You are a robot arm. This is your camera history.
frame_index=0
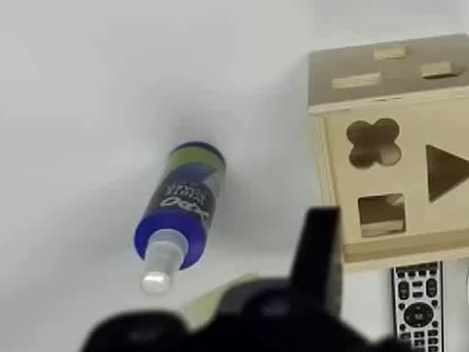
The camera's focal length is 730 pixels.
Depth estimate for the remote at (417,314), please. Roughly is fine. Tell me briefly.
Maybe 718 mm.

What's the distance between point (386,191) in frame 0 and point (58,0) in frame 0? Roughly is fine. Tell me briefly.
It's about 311 mm.

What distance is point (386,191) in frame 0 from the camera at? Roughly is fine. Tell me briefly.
538 mm from the camera.

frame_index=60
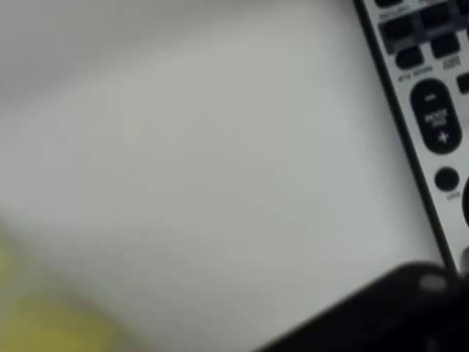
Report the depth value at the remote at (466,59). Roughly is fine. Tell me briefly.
The remote at (466,59) sits about 187 mm away.

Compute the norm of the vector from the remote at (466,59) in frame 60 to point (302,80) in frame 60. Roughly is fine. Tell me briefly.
About 50 mm.

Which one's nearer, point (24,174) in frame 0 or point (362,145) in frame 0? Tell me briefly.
I'd say point (362,145) in frame 0.

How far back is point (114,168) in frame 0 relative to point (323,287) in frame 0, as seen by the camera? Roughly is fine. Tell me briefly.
Point (114,168) in frame 0 is farther by 564 mm.

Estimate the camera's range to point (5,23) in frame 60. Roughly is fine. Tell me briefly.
The camera is 222 mm from point (5,23) in frame 60.

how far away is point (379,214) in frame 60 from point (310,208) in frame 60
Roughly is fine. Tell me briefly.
My estimate is 21 mm.

